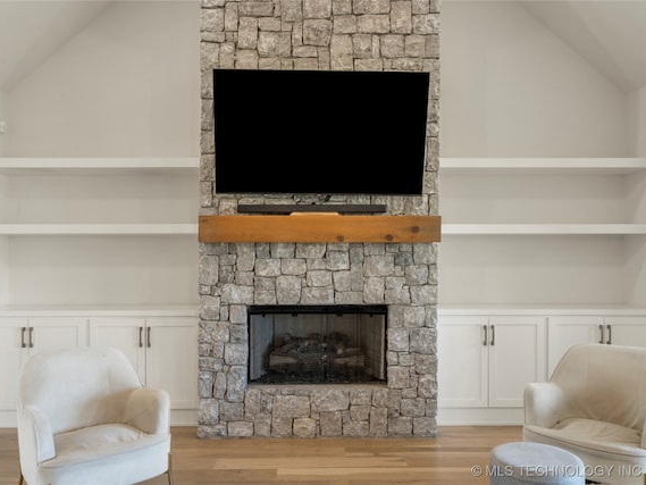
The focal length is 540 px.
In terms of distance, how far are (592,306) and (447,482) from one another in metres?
2.21

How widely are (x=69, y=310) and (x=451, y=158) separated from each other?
323cm

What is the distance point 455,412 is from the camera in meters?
4.19

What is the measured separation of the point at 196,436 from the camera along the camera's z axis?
3.91 m

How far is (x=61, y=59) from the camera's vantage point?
181 inches

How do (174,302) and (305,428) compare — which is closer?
(305,428)

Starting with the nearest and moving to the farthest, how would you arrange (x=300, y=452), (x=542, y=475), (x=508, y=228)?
(x=542, y=475)
(x=300, y=452)
(x=508, y=228)

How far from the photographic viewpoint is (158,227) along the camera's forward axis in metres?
4.16

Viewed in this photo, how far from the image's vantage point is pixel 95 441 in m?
2.62

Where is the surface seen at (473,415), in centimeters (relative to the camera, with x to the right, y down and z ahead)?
(116, 132, 419)

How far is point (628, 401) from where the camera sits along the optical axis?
2976 millimetres

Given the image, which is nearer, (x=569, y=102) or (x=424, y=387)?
(x=424, y=387)

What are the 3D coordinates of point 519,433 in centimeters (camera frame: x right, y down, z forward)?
(144, 140, 400)

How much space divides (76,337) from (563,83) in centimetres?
448

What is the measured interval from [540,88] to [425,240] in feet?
6.42

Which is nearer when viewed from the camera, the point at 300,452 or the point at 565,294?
the point at 300,452

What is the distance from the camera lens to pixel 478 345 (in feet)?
13.6

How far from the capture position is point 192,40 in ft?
15.2

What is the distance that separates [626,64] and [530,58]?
727 mm

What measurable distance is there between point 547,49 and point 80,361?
435cm

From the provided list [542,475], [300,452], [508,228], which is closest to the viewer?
[542,475]

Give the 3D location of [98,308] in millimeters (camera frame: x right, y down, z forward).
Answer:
(-1755, 514, 4222)

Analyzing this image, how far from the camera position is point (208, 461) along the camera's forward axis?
345 centimetres
